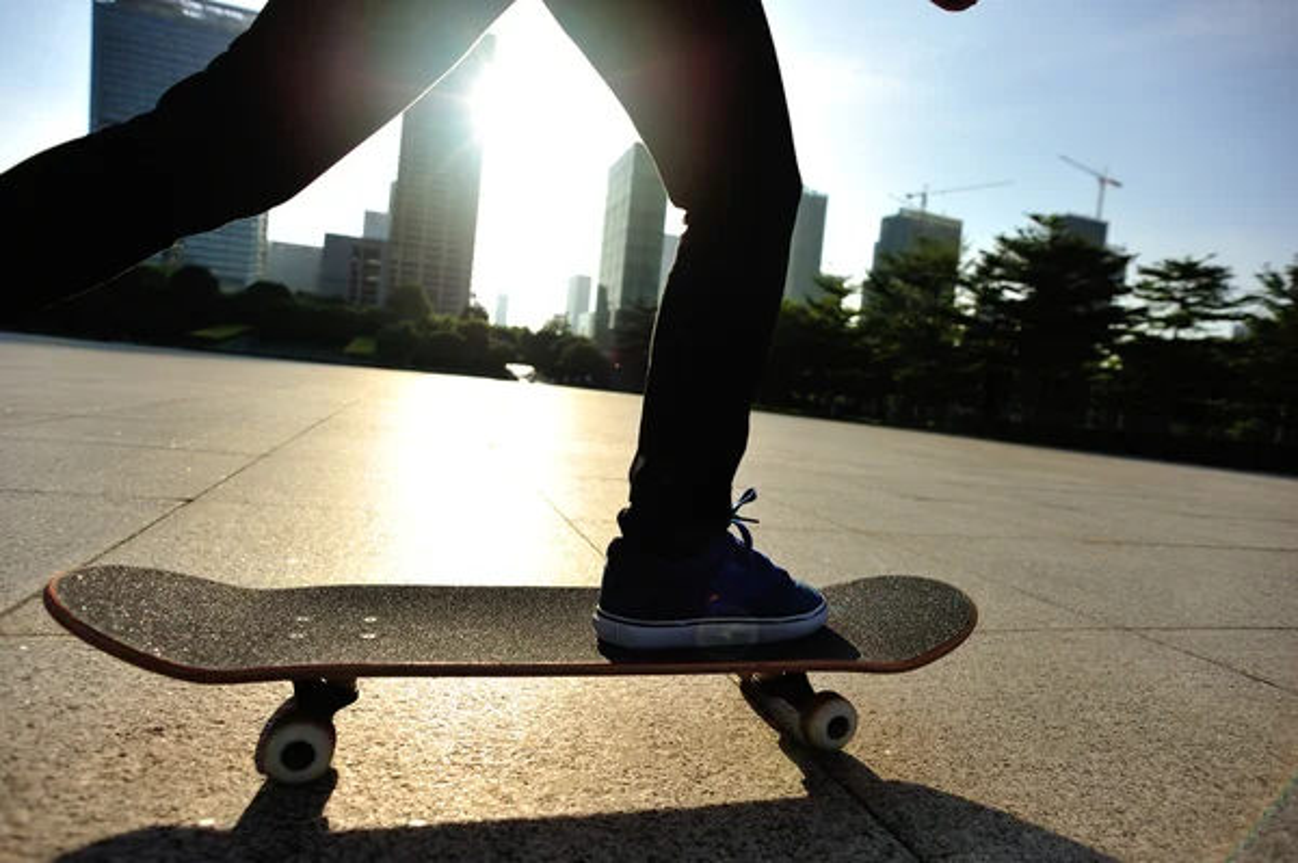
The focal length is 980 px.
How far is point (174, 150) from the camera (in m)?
0.849
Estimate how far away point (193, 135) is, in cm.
85.5
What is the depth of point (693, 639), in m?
0.905
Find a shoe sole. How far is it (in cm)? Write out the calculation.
Pixel: (706, 630)
Opposite edges: (598, 634), (823, 626)
Apparent size = √((823 - 598)² + (634 - 626)²) = 225 px
Real size ≈ 20.9 cm
Distance = focal length × real size / apparent size = 980 × 20.9 / 225 = 91.0 cm
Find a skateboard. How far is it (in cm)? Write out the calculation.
Pixel: (472, 645)
Opposite edges: (50, 613), (946, 652)
Apparent size = √((946 - 50)² + (652 - 613)²) = 897 px
Real size ≈ 80.1 cm
Distance = focal length × real size / apparent size = 980 × 80.1 / 897 = 87.5 cm
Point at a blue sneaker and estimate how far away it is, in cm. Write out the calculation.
Pixel: (704, 595)
Opposite edges: (600, 598), (820, 595)
Apparent size = √((820 - 600)² + (598 - 595)²) = 220 px
Real size ≈ 20.9 cm
Distance = focal length × real size / apparent size = 980 × 20.9 / 220 = 93.1 cm
